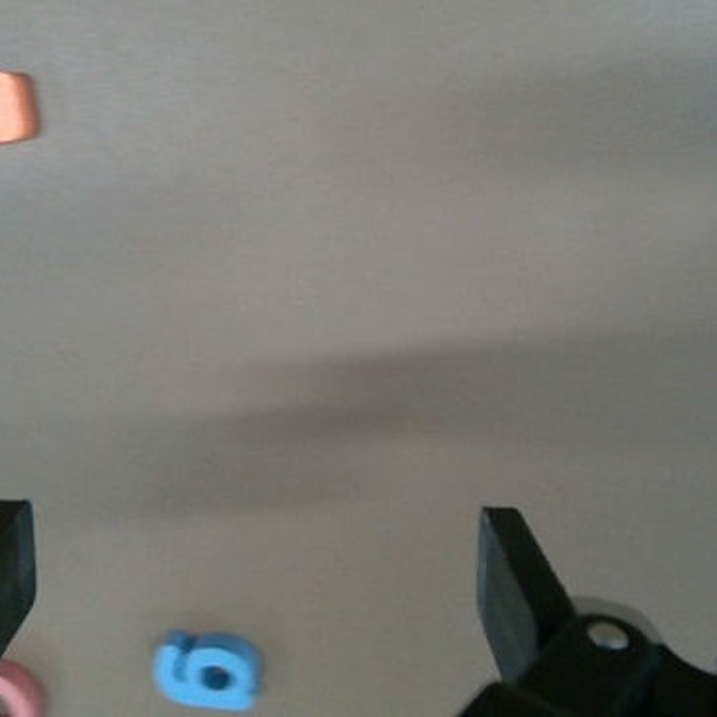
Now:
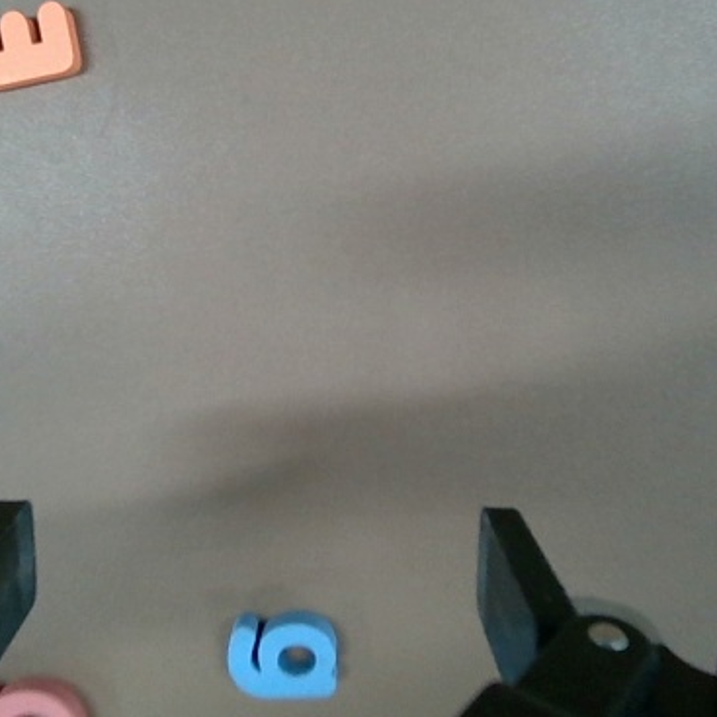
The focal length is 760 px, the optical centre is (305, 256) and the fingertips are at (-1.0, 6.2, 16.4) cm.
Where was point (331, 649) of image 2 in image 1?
[247, 671]
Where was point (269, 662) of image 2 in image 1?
[193, 676]
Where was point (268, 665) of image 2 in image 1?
[192, 679]
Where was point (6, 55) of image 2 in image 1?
out of view
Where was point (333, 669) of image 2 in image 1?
[249, 687]
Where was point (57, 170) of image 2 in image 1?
[10, 224]
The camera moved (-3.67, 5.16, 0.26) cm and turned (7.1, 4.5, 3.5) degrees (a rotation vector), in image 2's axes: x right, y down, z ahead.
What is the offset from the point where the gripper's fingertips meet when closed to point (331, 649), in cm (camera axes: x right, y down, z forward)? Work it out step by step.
In image 1: (247, 671)
Lens distortion: small
Without the rotation = (247, 671) rotated by (-7.1, -4.5, -3.5) degrees = (210, 812)
Shift in y = 812 - 649 = 163 px
Pixels from centre = 812 - 256 = 556 px
Depth = (focal length * move down - pixels from centre * move ahead) / shift = (760 * 5.16 - 556 * 0.26) / 163 = (3921.6 - 144.56) / 163 = 3777.04 / 163 = 23.2 cm
Right of the camera = (x - centre x) * depth / focal length = (331 - 305) * 23.2 / 760 = 0.8 cm
Down from the camera = (y - centre y) * depth / focal length = (649 - 256) * 23.2 / 760 = 12.0 cm
From the fingertips = (right, down, depth) - fingertips = (0.8, 12.0, 23.2) - (-1.0, 6.2, 16.4) = (1.8, 5.8, 6.8) cm
Is that point where the fingertips would close? no
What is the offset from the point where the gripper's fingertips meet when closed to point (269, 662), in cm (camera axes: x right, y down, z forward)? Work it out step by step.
In image 1: (193, 676)
Lens distortion: small
Without the rotation = (193, 676) rotated by (-7.1, -4.5, -3.5) degrees = (151, 825)
Shift in y = 825 - 662 = 163 px
Pixels from centre = 825 - 256 = 569 px
Depth = (focal length * move down - pixels from centre * move ahead) / shift = (760 * 5.16 - 569 * 0.26) / 163 = (3921.6 - 147.94) / 163 = 3773.66 / 163 = 23.2 cm
Right of the camera: about -1.1 cm
Down from the camera: about 12.6 cm
From the fingertips = (right, down, depth) - fingertips = (-1.1, 12.6, 23.2) - (-1.0, 6.2, 16.4) = (-0.1, 6.4, 6.8) cm
Is that point where the fingertips would close? no
